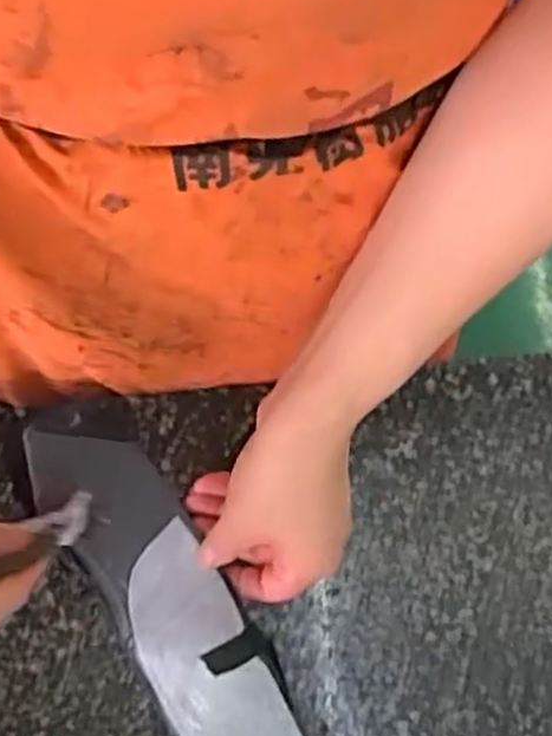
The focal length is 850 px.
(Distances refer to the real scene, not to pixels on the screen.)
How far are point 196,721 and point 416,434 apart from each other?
20.7 centimetres

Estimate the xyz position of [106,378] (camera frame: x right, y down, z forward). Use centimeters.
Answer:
(-9.6, 0.6, 47.7)

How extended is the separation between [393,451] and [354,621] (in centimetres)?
10.2

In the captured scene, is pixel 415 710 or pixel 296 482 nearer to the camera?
pixel 296 482

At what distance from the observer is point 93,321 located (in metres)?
0.415

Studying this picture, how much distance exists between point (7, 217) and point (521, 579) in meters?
0.336

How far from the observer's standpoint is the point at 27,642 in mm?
449

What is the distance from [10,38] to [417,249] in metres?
0.182

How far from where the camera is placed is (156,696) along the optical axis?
0.439m

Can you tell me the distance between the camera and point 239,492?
1.333 ft

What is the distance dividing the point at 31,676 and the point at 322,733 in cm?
16.2

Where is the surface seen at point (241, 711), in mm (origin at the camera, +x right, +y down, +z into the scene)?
(-17, 178, 422)

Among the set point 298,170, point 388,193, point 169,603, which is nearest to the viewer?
point 298,170

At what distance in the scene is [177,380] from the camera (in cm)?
48.5

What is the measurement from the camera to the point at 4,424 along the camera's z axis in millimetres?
490

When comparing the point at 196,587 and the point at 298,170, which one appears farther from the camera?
the point at 196,587

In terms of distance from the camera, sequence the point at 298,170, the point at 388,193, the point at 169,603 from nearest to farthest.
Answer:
the point at 298,170, the point at 388,193, the point at 169,603

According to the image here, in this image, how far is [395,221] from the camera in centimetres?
37.2

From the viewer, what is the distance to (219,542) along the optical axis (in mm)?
438

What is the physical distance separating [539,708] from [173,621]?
0.677ft

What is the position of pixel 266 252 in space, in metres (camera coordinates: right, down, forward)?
(-0.005, -0.050, 0.383)

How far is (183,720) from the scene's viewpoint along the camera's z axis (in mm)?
425

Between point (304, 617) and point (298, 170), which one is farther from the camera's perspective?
point (304, 617)
